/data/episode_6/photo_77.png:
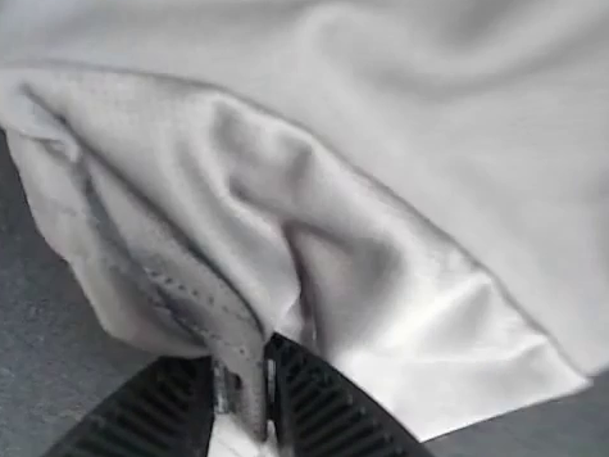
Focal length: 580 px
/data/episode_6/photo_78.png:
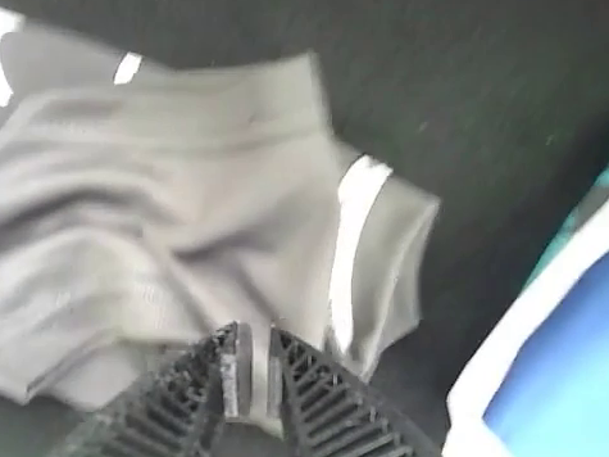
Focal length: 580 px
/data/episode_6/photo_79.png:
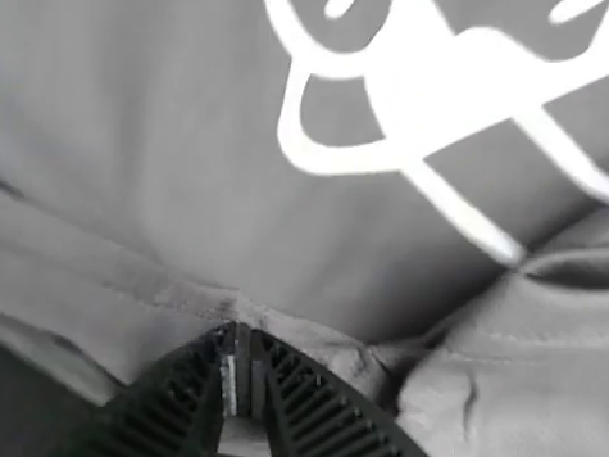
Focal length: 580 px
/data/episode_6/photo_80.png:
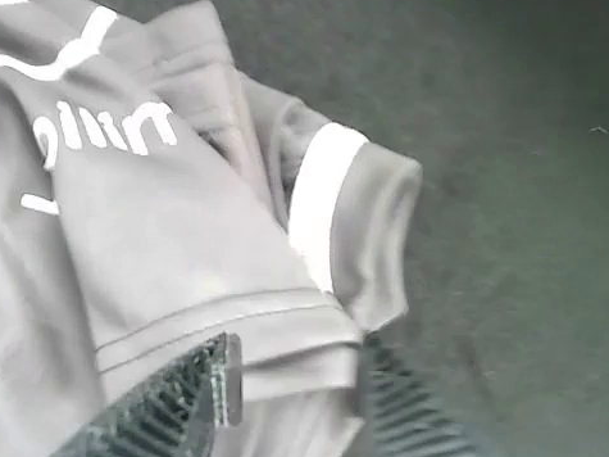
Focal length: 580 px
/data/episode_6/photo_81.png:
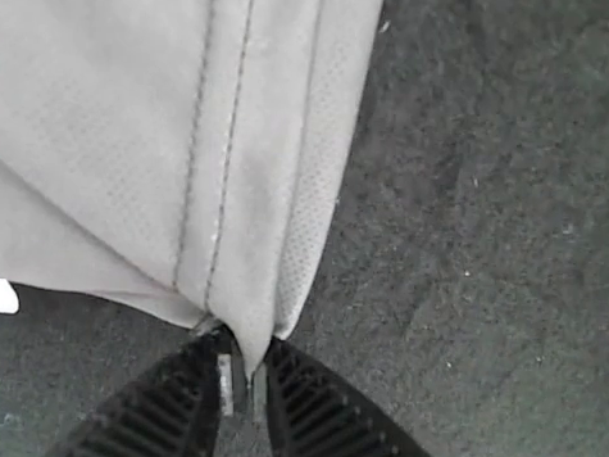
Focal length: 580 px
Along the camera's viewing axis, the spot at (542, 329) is 18.1 centimetres out.
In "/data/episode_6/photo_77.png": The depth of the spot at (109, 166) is 13.4 centimetres.
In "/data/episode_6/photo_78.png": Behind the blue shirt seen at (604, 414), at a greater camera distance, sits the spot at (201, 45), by 3.6 centimetres.
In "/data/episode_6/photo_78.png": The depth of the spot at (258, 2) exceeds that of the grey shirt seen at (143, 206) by 4.1 centimetres.
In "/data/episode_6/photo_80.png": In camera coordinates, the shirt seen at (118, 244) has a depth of 15.4 centimetres.
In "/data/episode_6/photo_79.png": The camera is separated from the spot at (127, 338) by 15.7 centimetres.
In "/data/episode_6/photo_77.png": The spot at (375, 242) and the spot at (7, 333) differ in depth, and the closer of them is the spot at (375, 242).
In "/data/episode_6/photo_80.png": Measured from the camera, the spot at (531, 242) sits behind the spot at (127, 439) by 12.5 centimetres.
